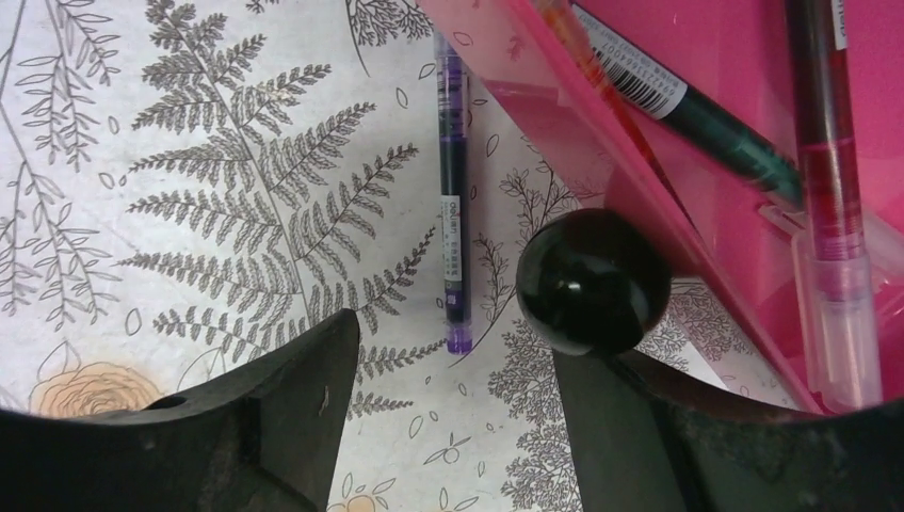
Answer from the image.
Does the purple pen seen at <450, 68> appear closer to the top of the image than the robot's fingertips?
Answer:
Yes.
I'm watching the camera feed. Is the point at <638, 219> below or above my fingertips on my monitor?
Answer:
Above.
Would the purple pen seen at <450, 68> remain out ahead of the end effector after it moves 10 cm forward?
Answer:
No.
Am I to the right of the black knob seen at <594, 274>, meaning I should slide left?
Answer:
No.
